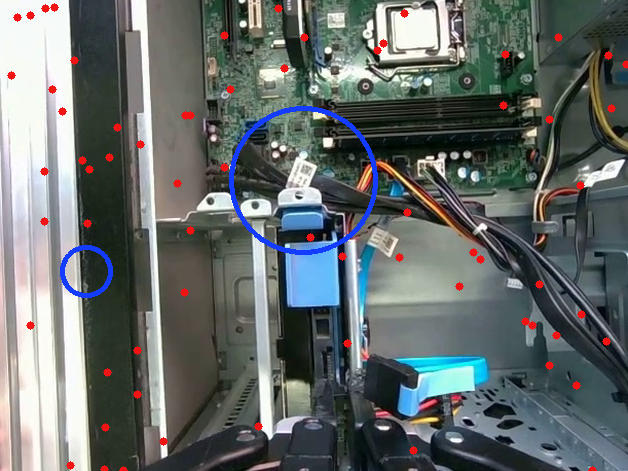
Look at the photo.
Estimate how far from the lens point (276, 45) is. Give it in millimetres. 303 mm
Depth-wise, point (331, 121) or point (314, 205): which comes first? Point (314, 205)
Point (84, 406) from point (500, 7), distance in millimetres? 357 mm
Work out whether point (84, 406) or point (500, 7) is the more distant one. Point (500, 7)
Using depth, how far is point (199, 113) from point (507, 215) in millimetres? 241 mm
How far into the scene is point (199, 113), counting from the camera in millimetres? 293 mm
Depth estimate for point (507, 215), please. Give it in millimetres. 307 mm
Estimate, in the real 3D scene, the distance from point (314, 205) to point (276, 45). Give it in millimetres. 193 mm
